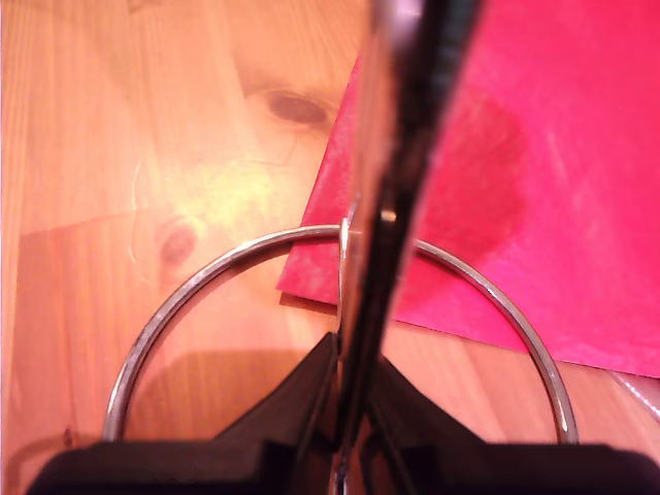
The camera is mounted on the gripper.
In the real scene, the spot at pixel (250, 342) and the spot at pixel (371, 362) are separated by 0.056 meters, point to point.
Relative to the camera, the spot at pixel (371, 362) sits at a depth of 0.110 meters.
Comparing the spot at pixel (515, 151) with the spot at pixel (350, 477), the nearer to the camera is the spot at pixel (350, 477).
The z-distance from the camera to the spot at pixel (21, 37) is 0.235 meters.
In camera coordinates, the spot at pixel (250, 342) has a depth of 0.152 meters.
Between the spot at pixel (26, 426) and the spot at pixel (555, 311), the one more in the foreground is the spot at pixel (26, 426).
